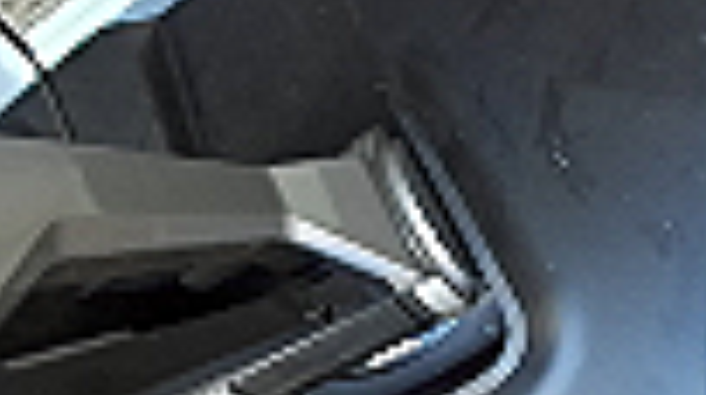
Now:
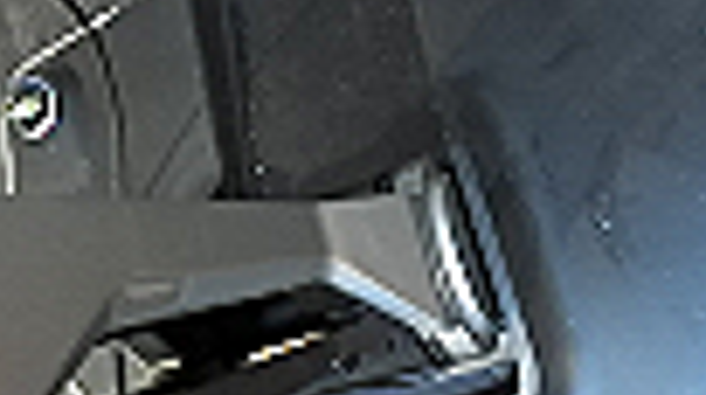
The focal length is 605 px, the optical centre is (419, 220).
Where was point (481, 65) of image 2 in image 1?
[416, 38]
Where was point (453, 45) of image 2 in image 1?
[386, 24]
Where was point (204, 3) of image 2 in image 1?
[146, 36]
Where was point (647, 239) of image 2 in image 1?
[603, 167]
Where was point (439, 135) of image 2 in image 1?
[386, 109]
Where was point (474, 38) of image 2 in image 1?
[405, 13]
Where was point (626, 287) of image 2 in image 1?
[592, 218]
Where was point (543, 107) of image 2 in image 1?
[481, 64]
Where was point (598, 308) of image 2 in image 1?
[570, 243]
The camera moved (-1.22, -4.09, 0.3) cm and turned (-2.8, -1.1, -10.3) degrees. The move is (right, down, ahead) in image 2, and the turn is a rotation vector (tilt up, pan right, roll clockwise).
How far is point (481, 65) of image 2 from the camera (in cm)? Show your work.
In image 1: (416, 38)
Lens distortion: small
Corrected for the turn = (416, 38) rotated by (2.8, 1.1, 10.3) degrees = (463, 9)
Parallax in y = 9 - 65 = -56 px
Pixels from centre = 9 - 220 = -211 px
Depth = (focal length × move down - pixels from centre × move ahead) / parallax = (605 × (-4.09) - (-211) × 0.3) / (-56) = (-2474.45 - (-63.3)) / (-56) = -2411.15 / (-56) = 43.1 cm
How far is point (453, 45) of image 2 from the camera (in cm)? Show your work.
In image 1: (386, 24)
Lens distortion: small
Corrected for the turn = (386, 24) rotated by (2.8, 1.1, 10.3) degrees = (436, -11)
Parallax in y = -11 - 45 = -56 px
Pixels from centre = -11 - 220 = -231 px
Depth = (focal length × move down - pixels from centre × move ahead) / parallax = (605 × (-4.09) - (-231) × 0.3) / (-56) = (-2474.45 - (-69.3)) / (-56) = -2405.15 / (-56) = 42.9 cm
